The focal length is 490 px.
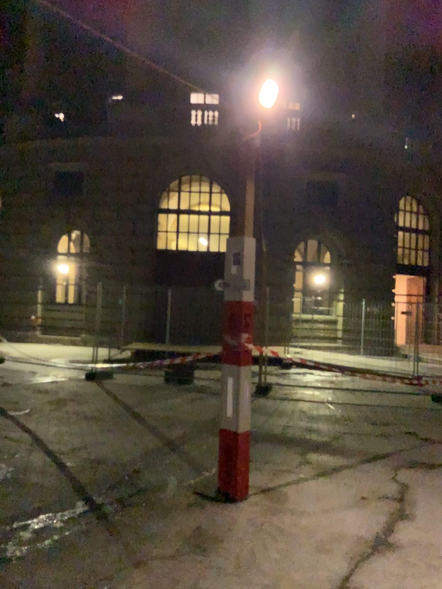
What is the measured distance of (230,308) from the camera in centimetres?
379

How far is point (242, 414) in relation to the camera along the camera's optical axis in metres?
3.85

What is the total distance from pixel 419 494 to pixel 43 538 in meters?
2.91

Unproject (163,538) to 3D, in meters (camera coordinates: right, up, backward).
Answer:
(-0.35, -1.53, -3.01)

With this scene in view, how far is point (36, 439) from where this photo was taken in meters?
4.86

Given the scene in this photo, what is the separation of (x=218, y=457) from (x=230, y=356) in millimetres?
788

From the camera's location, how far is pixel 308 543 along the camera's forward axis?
3049 mm

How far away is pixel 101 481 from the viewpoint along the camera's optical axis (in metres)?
3.91

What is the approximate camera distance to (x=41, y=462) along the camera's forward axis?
4223 mm

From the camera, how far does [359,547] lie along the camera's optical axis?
3.03 meters

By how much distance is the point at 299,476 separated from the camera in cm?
439

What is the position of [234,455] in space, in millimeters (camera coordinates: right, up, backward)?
(112, -1276, -3758)

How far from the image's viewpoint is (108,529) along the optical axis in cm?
309

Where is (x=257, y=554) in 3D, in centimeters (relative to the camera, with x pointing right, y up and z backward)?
(22, -155, -287)
